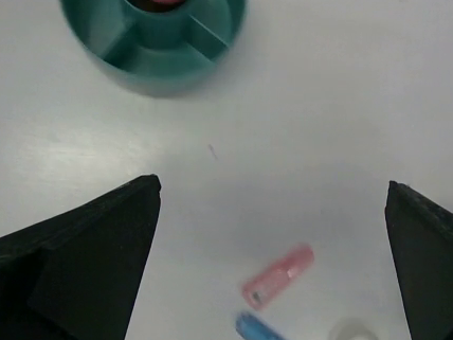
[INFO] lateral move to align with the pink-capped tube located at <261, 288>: 0.02 m left
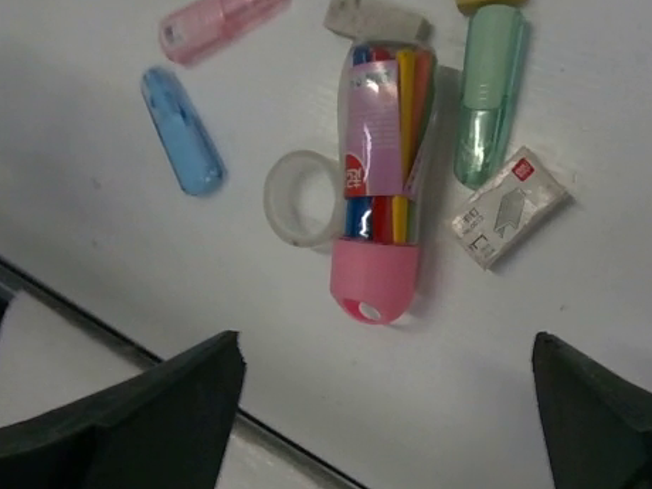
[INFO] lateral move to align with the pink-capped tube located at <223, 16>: 0.10 m left
